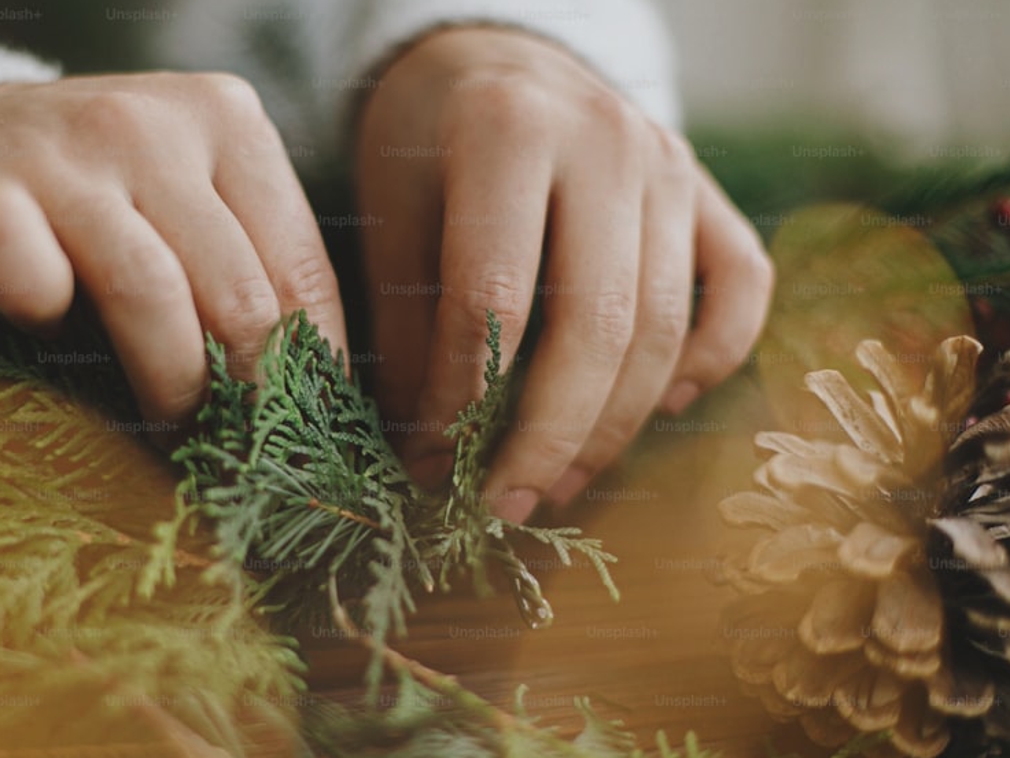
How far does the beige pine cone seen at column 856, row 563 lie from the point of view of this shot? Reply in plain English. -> 21.8 cm from the camera.
